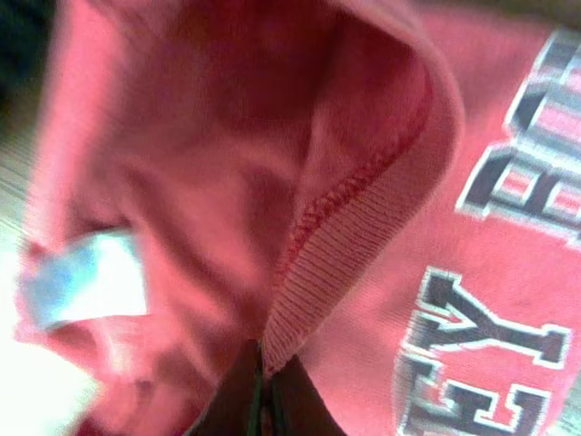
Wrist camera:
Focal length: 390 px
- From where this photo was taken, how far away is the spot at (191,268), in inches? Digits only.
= 4.9
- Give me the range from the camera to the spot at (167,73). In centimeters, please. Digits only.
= 12.6
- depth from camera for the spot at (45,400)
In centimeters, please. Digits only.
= 21.9
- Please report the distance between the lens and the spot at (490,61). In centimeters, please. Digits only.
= 11.0
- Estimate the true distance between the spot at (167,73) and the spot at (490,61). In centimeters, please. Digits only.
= 9.6
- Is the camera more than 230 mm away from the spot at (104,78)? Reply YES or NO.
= NO.
